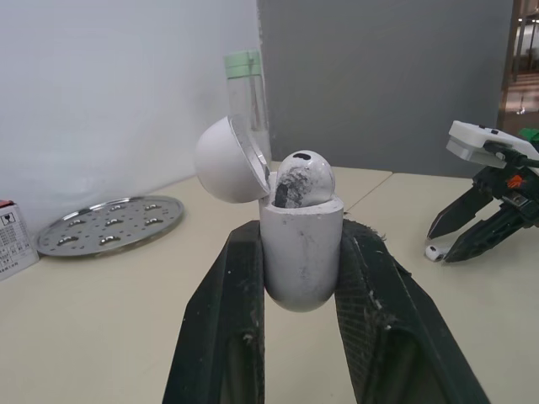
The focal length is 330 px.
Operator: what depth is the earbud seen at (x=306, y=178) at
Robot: It's roughly 77 mm from the lens.
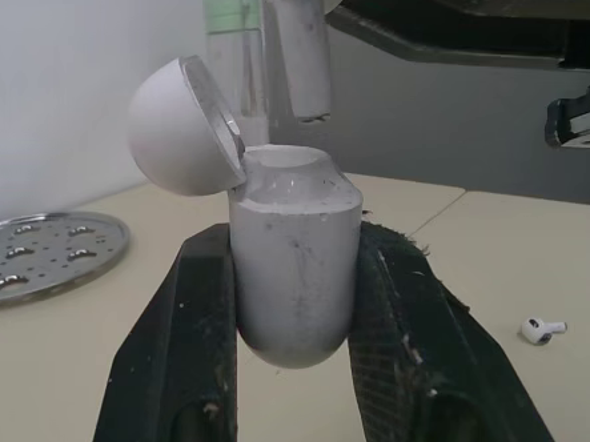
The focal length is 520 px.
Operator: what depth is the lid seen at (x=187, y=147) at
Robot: It's roughly 74 mm from the lens.
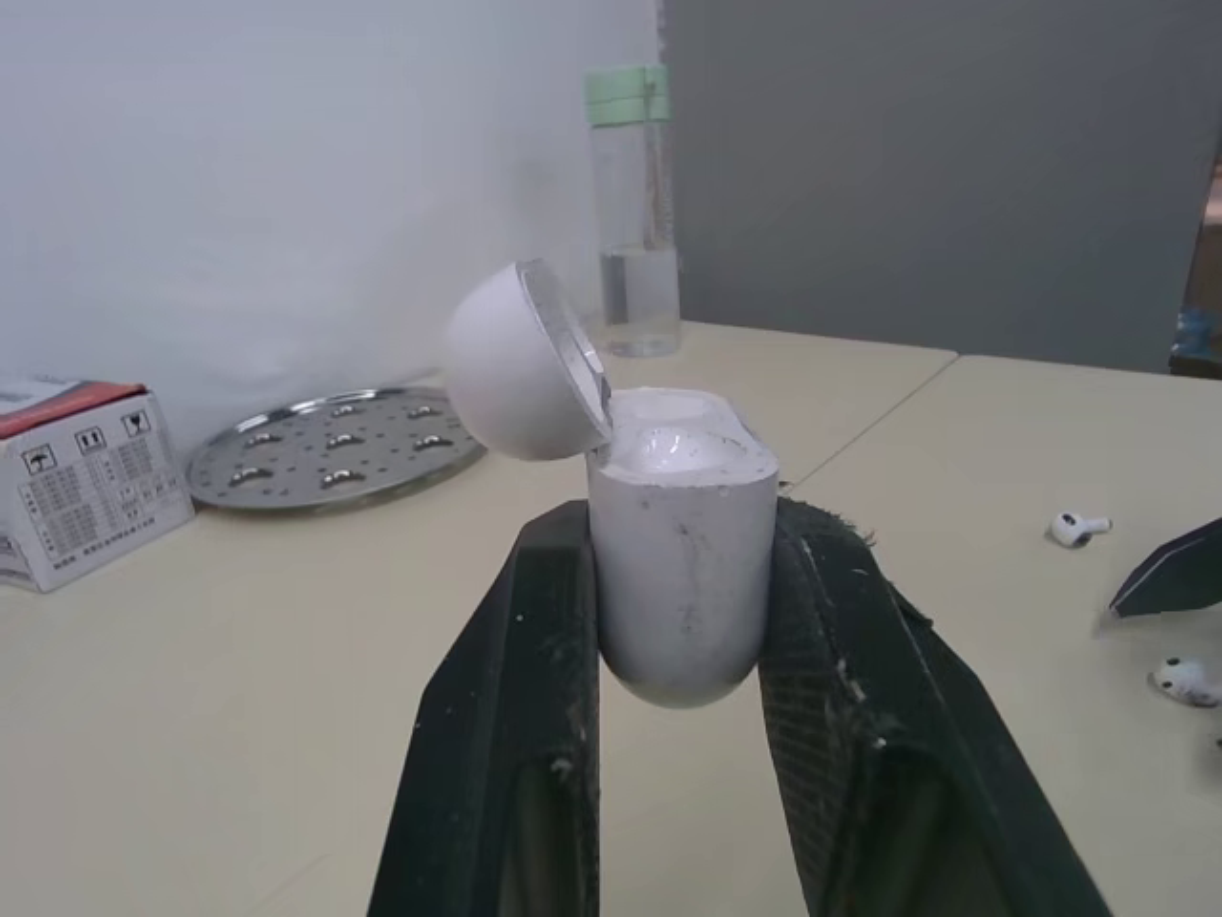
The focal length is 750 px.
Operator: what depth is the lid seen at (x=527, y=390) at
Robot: It's roughly 75 mm from the lens.
